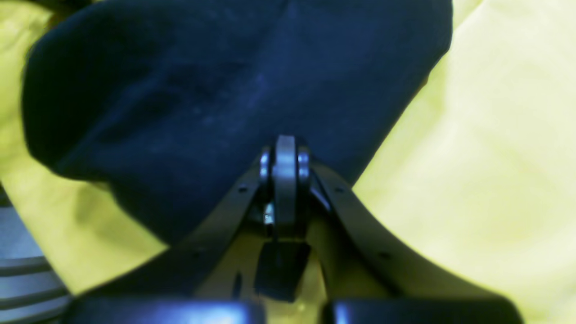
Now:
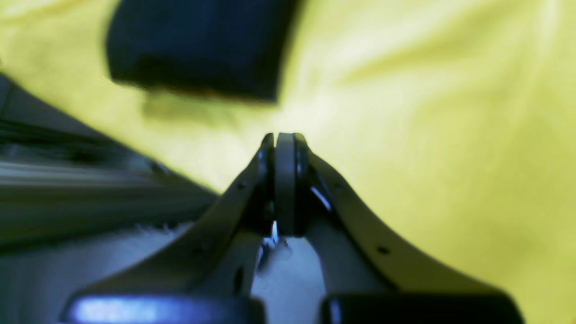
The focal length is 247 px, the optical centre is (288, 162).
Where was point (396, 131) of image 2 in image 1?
out of view
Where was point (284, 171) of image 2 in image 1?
moved
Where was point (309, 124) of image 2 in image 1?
out of view
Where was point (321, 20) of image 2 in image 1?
[384, 193]
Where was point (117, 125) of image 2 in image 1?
[32, 216]
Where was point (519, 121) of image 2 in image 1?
out of view
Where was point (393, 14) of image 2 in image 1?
[483, 229]
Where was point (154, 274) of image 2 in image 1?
on the gripper
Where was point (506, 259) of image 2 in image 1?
out of view
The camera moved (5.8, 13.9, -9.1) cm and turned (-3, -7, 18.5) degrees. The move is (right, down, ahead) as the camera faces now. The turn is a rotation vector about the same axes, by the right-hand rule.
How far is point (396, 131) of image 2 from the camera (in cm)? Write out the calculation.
In image 1: out of view, so can't triangulate
Depth by eye ≈ 23.6 cm
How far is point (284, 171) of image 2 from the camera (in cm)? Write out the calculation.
In image 1: it moved, so can't triangulate
Depth by eye ≈ 9.3 cm
